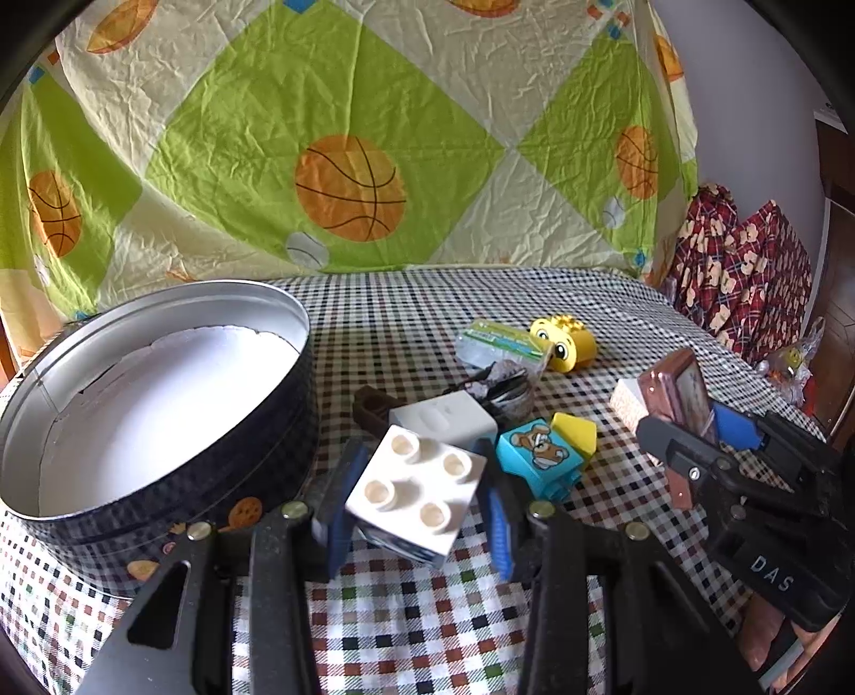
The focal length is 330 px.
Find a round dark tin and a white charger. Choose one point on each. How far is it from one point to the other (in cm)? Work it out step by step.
Round dark tin: at (160, 465), depth ~ 15.3 cm
White charger: at (444, 422), depth ~ 16.6 cm
Offset in the image plane ~ 18.2 cm
Depth offset = 16.6 - 15.3 = 1.3 cm
Distance = sqrt(offset in the image plane**2 + depth offset**2) = sqrt(18.2**2 + 1.3**2) = 18.2 cm
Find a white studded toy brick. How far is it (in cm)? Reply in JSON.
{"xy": [414, 488], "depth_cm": 8.4}
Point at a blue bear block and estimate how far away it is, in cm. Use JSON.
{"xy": [540, 462], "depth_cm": 15.2}
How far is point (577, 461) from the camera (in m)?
0.152
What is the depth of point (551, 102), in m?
0.368
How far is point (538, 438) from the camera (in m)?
0.166
